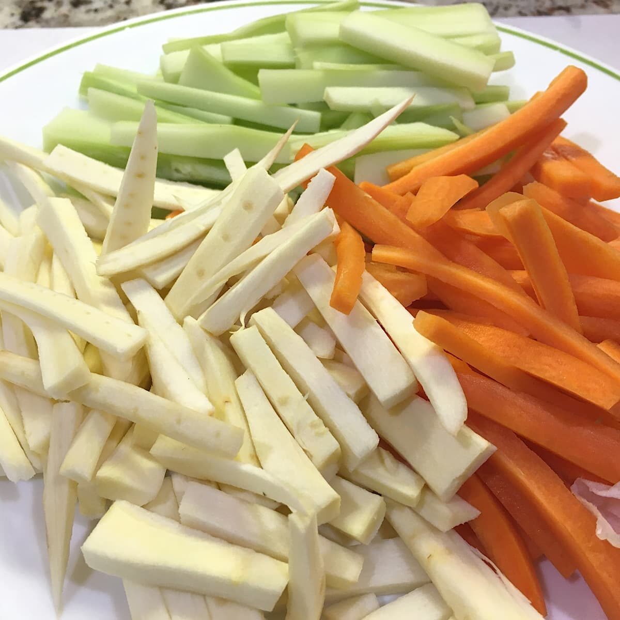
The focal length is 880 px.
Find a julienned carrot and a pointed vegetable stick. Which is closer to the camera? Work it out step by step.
Julienned carrot: at (501, 135), depth ≈ 33.4 cm
Pointed vegetable stick: at (59, 495), depth ≈ 26.7 cm
Compare the depths: 26.7 < 33.4
Closer to the camera: pointed vegetable stick
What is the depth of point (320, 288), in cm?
28.8
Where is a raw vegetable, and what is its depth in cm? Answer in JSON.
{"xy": [173, 555], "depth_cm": 25.1}
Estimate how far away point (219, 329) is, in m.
0.28
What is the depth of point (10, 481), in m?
0.28
